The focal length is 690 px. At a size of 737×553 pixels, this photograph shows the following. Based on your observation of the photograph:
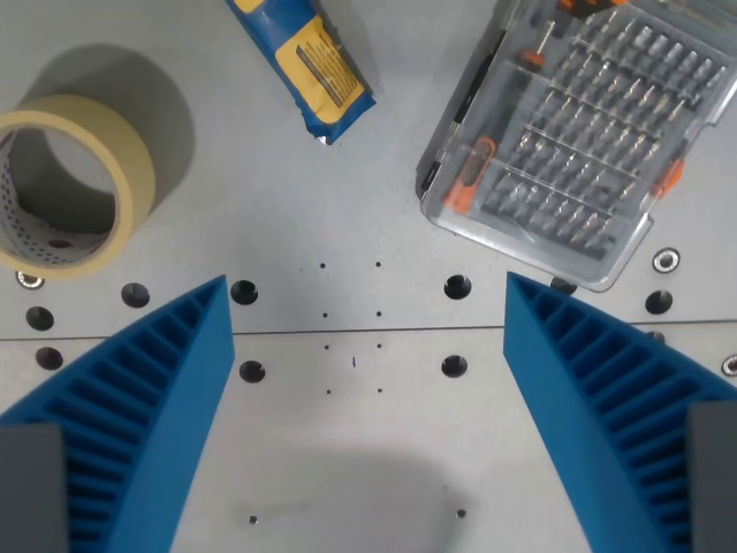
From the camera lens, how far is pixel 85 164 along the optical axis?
41.9 cm

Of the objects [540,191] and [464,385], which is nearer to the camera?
[540,191]

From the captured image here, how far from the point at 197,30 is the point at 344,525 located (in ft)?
1.198

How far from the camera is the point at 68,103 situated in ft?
1.265

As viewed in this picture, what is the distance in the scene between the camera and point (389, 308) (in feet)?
1.522

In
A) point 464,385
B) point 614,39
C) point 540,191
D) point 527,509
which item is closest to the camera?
point 614,39

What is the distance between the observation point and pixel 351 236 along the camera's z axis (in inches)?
17.41

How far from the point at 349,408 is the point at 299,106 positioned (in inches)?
8.53

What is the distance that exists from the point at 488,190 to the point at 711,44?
0.140m

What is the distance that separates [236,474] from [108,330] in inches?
5.60

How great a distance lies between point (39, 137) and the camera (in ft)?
1.349

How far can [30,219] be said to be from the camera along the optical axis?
0.424 metres

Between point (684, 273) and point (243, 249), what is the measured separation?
0.285 meters

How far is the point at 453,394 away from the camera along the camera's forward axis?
19.32 inches

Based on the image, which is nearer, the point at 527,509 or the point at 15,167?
the point at 15,167

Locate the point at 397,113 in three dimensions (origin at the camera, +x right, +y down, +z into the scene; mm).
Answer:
(15, -101, 411)

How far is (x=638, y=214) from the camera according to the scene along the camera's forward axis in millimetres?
420

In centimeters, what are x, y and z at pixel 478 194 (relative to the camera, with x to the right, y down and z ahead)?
(6.3, -5.3, 41.3)

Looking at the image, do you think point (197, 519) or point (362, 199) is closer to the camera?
point (362, 199)

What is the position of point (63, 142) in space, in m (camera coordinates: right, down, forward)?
(-0.181, -0.083, 0.413)

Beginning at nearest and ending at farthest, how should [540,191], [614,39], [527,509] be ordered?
[614,39] → [540,191] → [527,509]

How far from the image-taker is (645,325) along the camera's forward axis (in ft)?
1.545

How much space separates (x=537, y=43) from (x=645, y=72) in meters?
0.063
